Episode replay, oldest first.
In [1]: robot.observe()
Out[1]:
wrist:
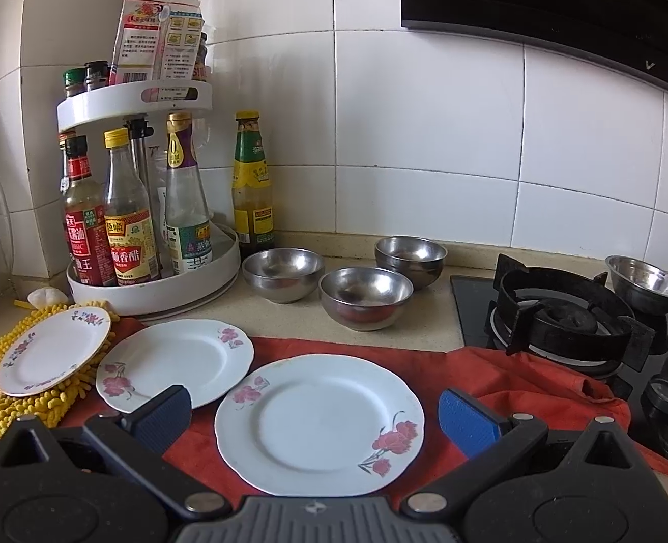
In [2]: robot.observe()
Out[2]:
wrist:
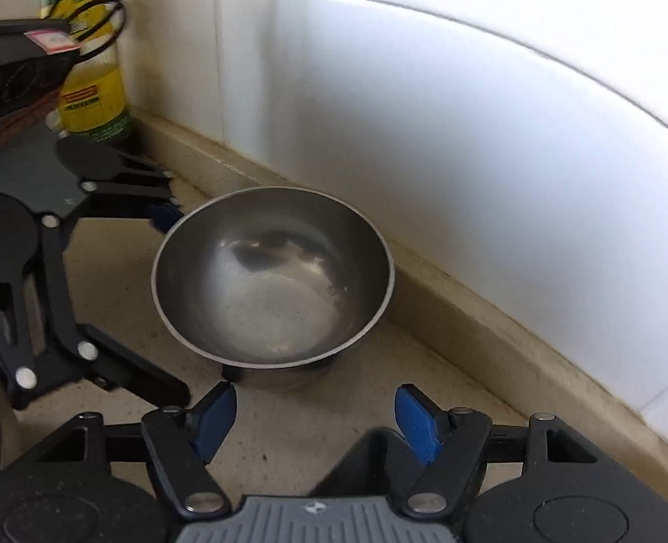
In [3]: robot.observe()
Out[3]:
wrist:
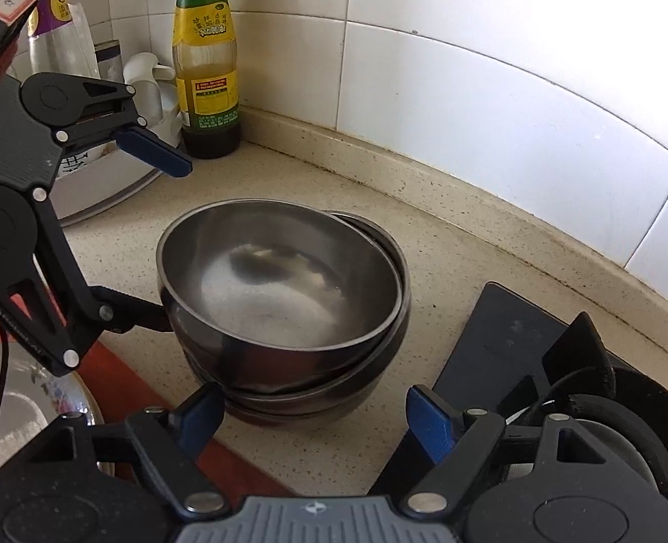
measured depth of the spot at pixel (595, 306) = 32.7 cm
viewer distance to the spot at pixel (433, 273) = 32.6 cm
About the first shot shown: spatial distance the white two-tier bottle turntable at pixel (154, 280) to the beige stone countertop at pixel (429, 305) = 38.6 cm
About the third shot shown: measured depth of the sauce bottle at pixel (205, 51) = 33.7 cm
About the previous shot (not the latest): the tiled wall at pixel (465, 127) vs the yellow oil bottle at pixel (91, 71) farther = the yellow oil bottle
